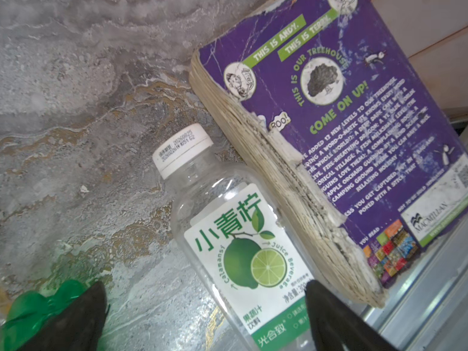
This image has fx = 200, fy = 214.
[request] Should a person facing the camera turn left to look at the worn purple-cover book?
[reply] yes
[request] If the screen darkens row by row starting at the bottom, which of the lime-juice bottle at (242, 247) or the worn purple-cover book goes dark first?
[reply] the lime-juice bottle
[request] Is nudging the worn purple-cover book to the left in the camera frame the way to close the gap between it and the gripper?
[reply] yes
